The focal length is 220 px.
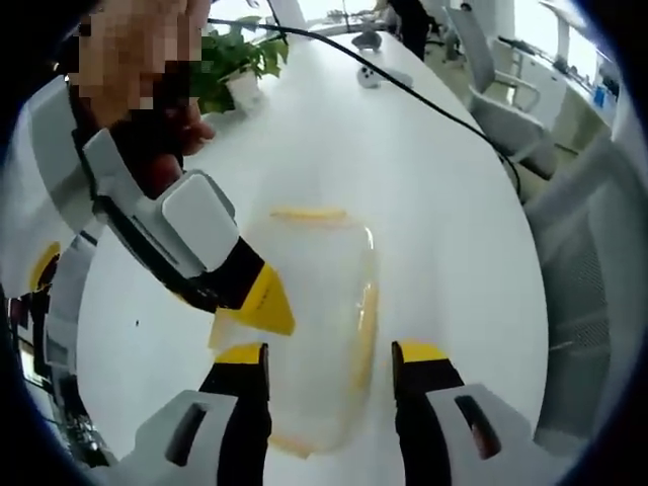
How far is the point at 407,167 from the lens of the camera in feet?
0.855

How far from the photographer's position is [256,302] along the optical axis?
3.24 inches

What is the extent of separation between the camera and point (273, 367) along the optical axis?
183 millimetres

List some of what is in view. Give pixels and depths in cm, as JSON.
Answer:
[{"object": "container", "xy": [313, 323], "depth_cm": 19.7}]

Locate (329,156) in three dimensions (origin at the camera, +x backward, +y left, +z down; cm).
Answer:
(-30.0, 0.0, -12.8)

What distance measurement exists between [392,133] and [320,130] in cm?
12.4

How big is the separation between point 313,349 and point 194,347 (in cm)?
15.7

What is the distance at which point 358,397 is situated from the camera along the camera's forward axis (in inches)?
6.12

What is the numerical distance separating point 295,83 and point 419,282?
627 millimetres

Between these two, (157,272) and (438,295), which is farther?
(438,295)

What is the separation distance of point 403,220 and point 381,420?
8.16 inches

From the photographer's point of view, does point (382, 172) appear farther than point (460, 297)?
Yes

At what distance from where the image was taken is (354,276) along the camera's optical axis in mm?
210

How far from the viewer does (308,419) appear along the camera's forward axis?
0.152 metres

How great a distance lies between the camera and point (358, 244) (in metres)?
0.225

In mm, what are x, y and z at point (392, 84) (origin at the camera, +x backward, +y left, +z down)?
(-391, -149, -375)

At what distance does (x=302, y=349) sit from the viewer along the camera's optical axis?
0.186 meters

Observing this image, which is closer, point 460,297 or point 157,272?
point 157,272
